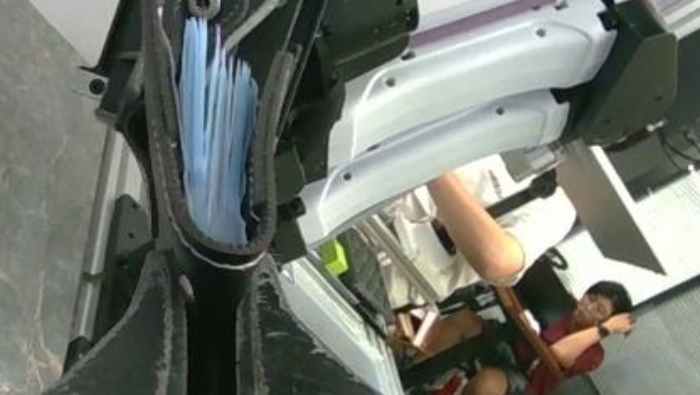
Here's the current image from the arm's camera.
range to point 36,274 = 44.8 centimeters
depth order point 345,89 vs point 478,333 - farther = point 478,333
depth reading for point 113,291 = 50.5 centimeters
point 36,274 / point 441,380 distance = 360.8 centimeters
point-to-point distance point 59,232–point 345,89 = 24.3 centimeters
